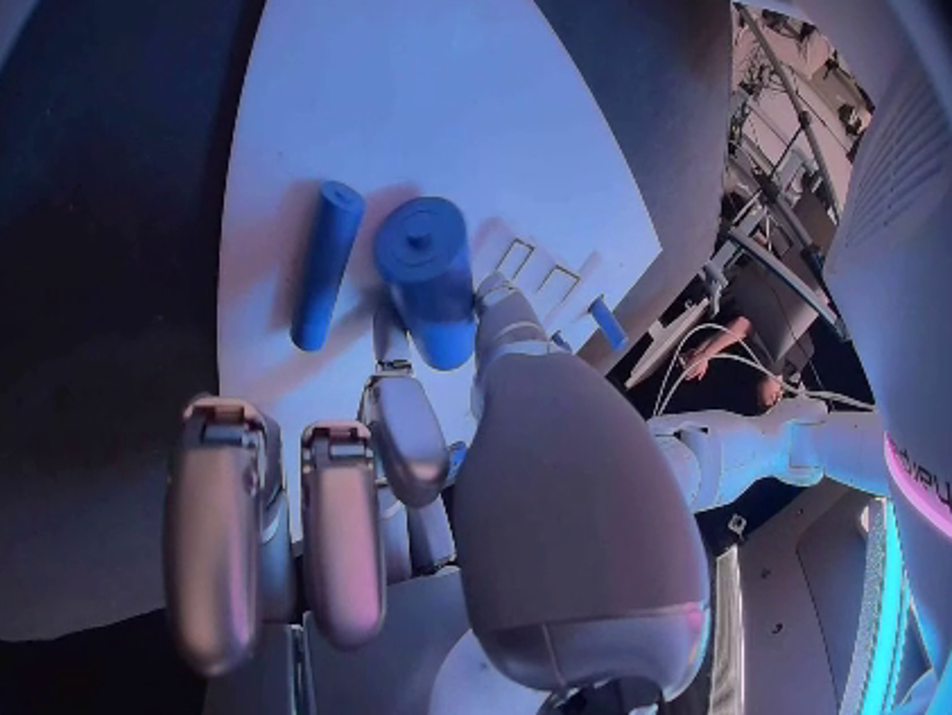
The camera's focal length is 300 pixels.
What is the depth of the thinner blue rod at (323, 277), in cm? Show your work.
True size ≈ 5.0 cm
Edge pixels: (307, 351), (345, 183)
Size in the image = sqrt((345 - 307)^2 + (351 - 183)^2) = 172 px
Depth = focal length * true size / size in the image = 300 * 5.0 / 172 = 8.7 cm
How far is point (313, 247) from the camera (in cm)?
8.4
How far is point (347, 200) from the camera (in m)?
0.080
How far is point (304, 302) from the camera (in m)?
0.094
